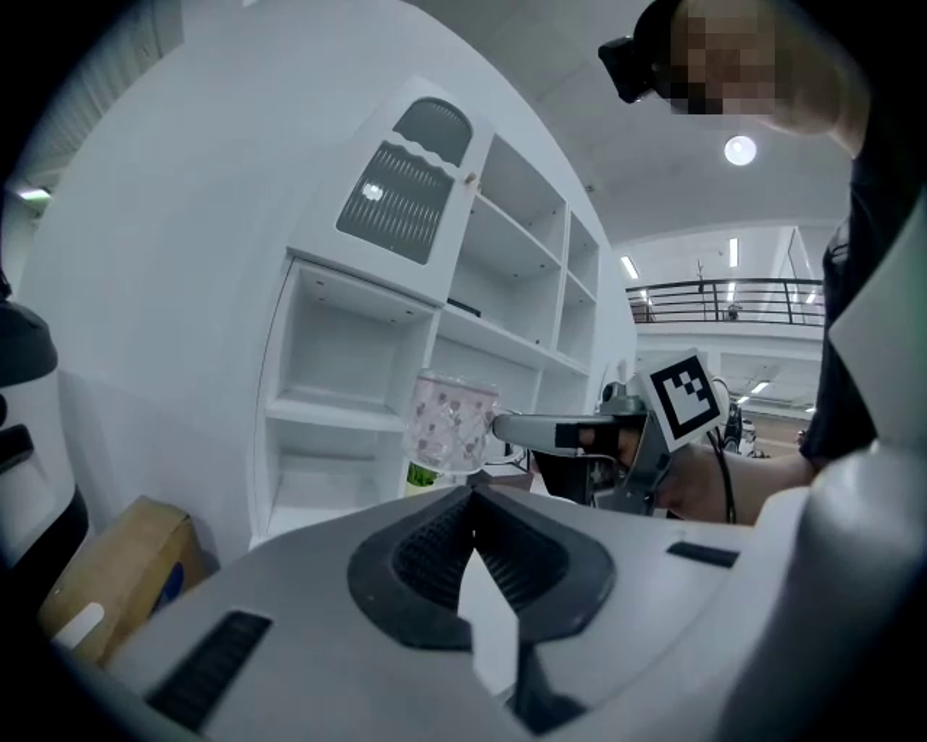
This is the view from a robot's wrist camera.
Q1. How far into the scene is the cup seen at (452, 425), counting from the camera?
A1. 0.186 meters

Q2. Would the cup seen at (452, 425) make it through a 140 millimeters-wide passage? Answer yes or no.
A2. Yes

